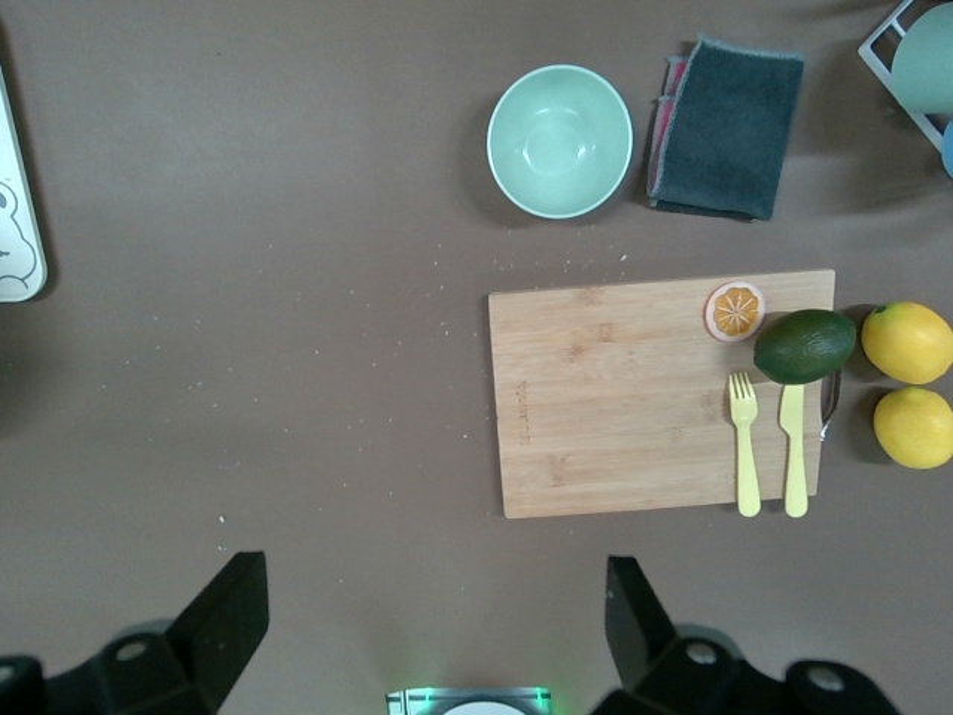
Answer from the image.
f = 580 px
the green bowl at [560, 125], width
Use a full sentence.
For the green bowl at [560, 125], the width is 0.120 m.
